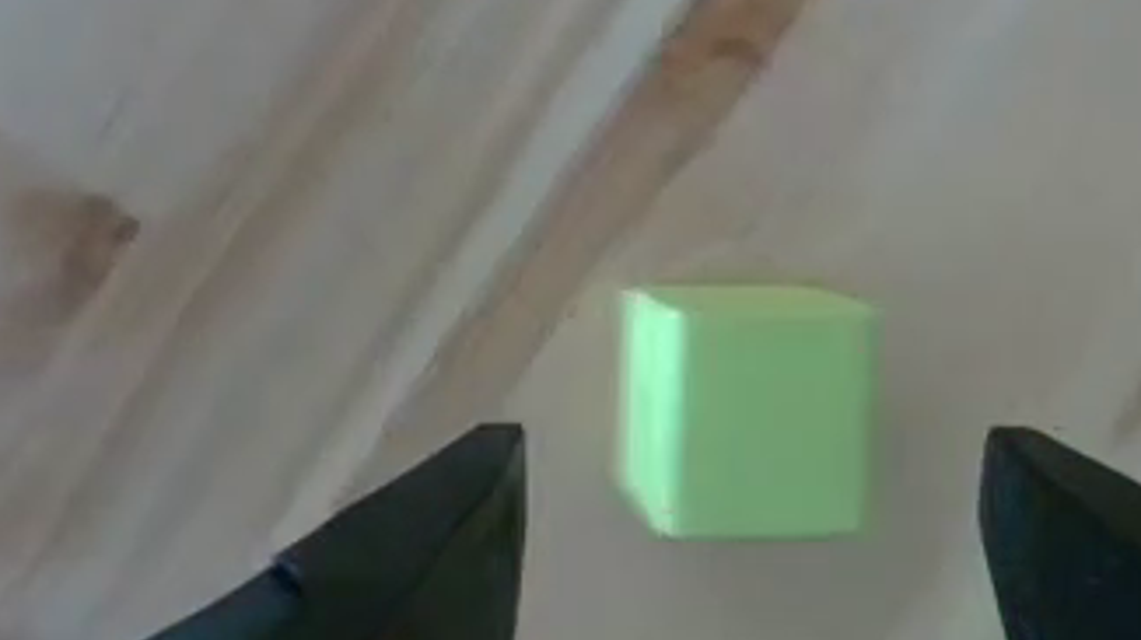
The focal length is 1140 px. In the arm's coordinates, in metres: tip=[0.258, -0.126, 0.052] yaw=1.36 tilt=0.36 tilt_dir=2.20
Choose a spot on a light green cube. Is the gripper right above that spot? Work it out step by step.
Light green cube: at (736, 484)
Where the gripper would land: (669, 406)
Offset right in the picture: about 0.009 m
Offset up in the picture: about -0.010 m
Picture right, in the arm's axes = (cos(yaw), sin(yaw)) = (cos(1.36), sin(1.36)) = (0.209, 0.978)
Picture up, in the arm's axes = (-sin(yaw), cos(yaw)) = (-0.978, 0.209)
Move = offset right * picture right + offset up * picture up = 0.009 * (0.209, 0.978) + (-0.010) * (-0.978, 0.209) = (0.012, 0.007) m
New position = tip + move = (0.258, -0.126) + (0.012, 0.007) = (0.270, -0.119) m
Length of the move = sqrt(0.012^2 + 0.007^2) = 0.014 m
Lined up (within 0.02 m)? 0.014 < 0.02, so yes
